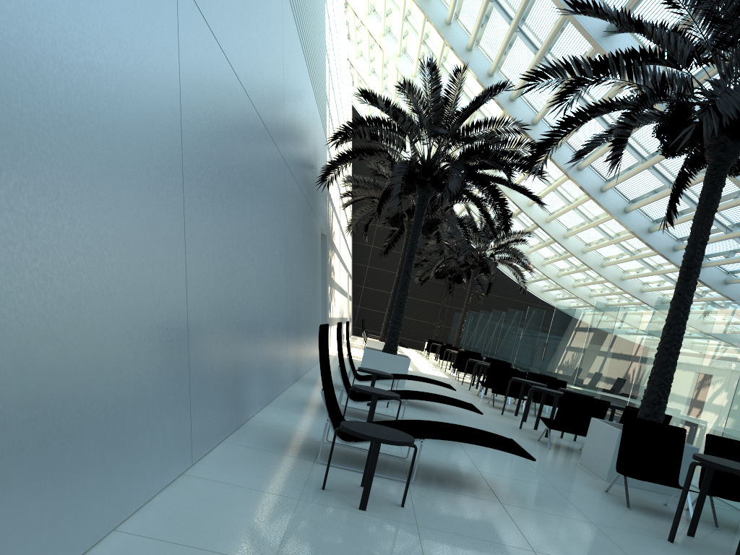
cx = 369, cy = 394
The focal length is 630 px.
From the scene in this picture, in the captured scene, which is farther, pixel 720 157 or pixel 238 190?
pixel 720 157

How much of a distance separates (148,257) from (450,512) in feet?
9.12

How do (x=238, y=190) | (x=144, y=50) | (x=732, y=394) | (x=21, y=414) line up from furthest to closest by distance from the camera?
(x=732, y=394)
(x=238, y=190)
(x=144, y=50)
(x=21, y=414)

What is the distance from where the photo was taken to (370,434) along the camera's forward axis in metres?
4.37

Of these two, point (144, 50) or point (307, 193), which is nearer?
point (144, 50)

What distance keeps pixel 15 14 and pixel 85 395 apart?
1470mm

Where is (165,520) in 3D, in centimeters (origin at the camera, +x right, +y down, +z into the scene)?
(-110, 68, 339)

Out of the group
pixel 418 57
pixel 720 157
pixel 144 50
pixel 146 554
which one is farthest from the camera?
pixel 418 57

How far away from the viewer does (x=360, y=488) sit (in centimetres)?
489

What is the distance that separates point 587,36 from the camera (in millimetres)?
12852

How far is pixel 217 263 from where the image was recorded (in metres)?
5.18

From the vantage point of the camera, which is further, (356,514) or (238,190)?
(238,190)

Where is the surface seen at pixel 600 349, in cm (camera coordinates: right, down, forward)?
(479, -94, 1312)

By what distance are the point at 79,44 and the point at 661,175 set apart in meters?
16.5

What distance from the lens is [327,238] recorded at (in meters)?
17.3

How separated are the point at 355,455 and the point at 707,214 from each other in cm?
544

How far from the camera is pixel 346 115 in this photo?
29377 millimetres

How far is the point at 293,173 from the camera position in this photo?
10.1 metres

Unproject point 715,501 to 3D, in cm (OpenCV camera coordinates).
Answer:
(421, 131, 768)

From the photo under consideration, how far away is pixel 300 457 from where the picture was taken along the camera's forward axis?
17.8 feet

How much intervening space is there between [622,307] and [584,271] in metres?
15.7

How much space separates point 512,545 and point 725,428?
4660 mm

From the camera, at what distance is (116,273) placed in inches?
124
